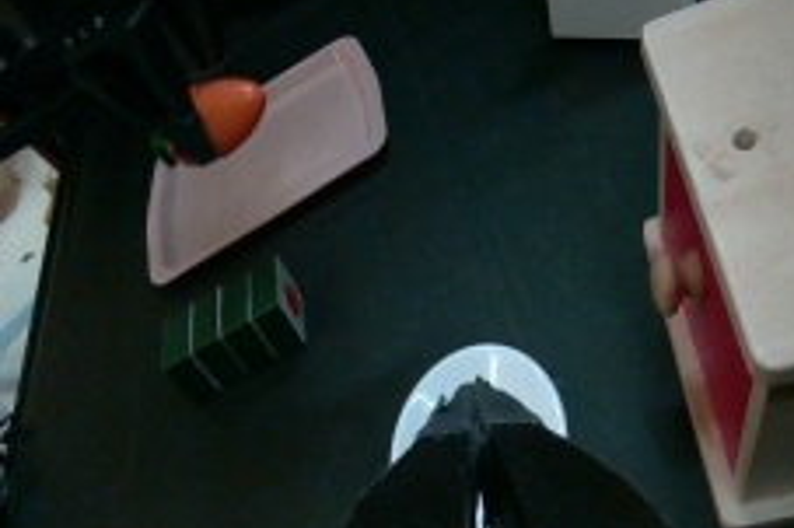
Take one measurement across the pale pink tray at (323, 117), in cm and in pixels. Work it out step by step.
Real size ≈ 20.8 cm
Edges: (146, 231), (376, 83)
Apparent size = √((376 − 146)² + (231 − 83)²) = 274 px
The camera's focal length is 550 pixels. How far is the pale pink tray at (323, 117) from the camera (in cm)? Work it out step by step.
Depth = focal length × real size / apparent size = 550 × 20.8 / 274 = 41.8 cm
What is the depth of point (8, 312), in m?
0.496
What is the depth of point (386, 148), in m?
0.418
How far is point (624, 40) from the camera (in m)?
0.390
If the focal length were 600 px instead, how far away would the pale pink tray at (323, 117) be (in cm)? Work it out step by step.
Depth = focal length × real size / apparent size = 600 × 20.8 / 274 = 45.5 cm
